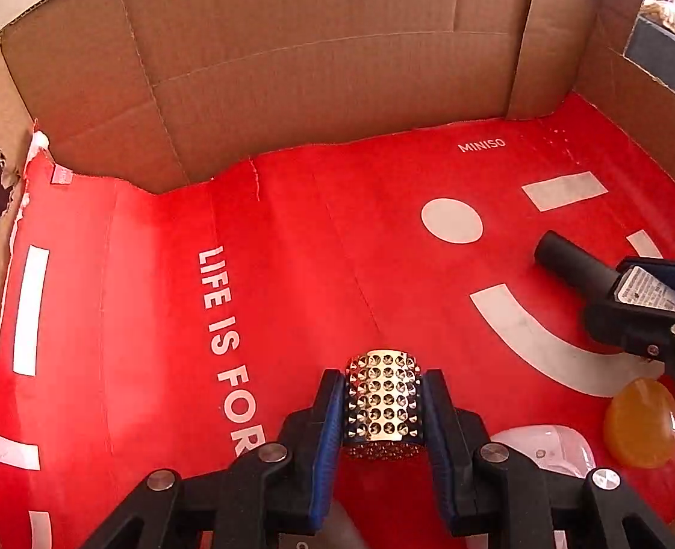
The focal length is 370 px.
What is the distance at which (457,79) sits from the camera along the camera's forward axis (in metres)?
0.20

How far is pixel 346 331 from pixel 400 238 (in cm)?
5.3

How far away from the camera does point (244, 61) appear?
0.16 meters

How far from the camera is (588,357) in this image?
0.13m

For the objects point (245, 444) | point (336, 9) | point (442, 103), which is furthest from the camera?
point (442, 103)

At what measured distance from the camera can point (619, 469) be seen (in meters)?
0.10

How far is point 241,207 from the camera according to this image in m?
0.18

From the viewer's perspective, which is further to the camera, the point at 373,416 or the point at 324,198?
the point at 324,198

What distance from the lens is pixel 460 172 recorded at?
0.20 meters

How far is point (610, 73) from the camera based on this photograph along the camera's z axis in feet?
0.58

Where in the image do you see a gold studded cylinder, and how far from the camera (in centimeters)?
(382,406), 9.9 centimeters

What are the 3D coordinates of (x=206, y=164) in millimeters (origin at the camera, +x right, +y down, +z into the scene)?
(-75, -62, 195)

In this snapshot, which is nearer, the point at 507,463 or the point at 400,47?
the point at 507,463

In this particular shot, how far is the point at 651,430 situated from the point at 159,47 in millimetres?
261

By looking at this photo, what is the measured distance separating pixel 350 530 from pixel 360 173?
0.17 m

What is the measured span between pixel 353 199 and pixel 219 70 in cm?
9.5

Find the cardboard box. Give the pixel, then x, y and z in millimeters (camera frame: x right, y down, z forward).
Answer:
(155, 276), at (-87, 1, 162)

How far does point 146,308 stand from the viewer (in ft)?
0.49

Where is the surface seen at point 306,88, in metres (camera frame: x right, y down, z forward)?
(-0.019, -0.098, 0.179)
